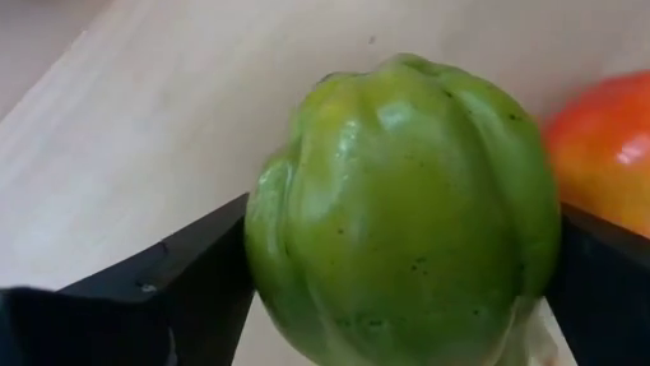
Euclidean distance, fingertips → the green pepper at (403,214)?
The gap is 1.4 inches.
